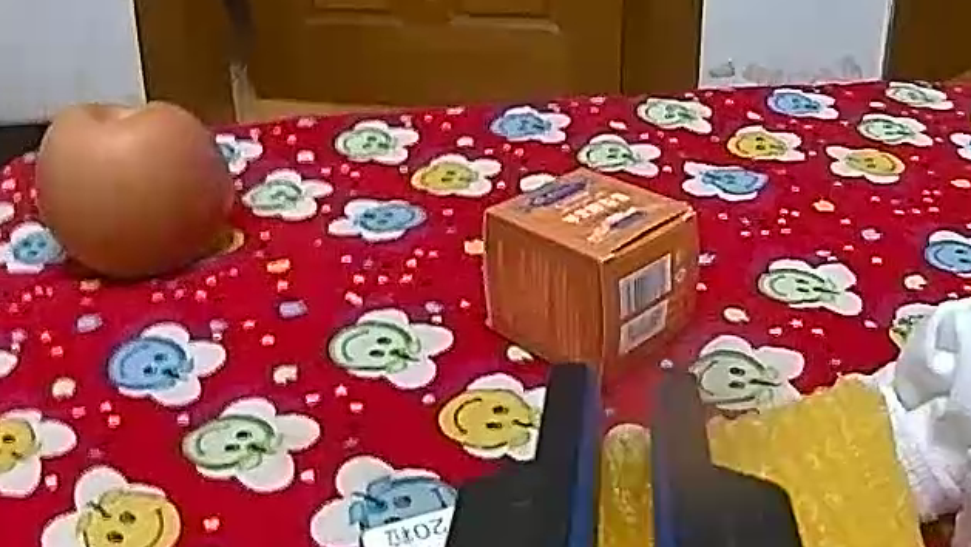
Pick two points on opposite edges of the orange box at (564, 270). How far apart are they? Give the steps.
Real size: about 6.5 cm
Edge pixels: (483, 270), (696, 270)
Apparent size = 696 - 483 = 213 px
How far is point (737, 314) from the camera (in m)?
0.313
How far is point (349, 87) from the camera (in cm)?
191.8
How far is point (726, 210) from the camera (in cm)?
38.1
